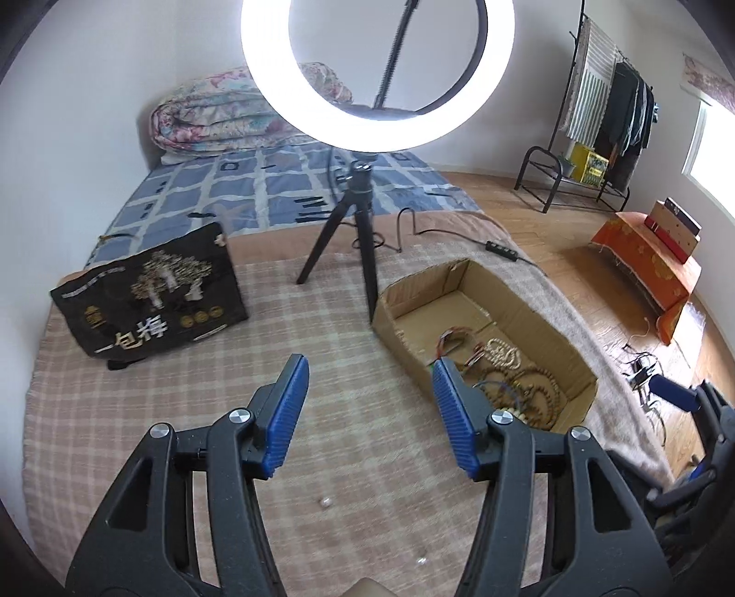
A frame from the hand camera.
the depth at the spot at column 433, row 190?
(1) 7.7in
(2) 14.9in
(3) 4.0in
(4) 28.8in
(4)
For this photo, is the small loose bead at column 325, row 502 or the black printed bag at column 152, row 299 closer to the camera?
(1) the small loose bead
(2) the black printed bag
(1)
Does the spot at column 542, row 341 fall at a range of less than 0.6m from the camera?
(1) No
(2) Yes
(2)
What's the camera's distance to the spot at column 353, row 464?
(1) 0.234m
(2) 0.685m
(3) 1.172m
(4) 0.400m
(1)
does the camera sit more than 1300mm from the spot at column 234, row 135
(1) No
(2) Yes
(1)
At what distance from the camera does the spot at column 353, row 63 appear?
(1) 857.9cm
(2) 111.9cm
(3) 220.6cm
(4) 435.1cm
(2)
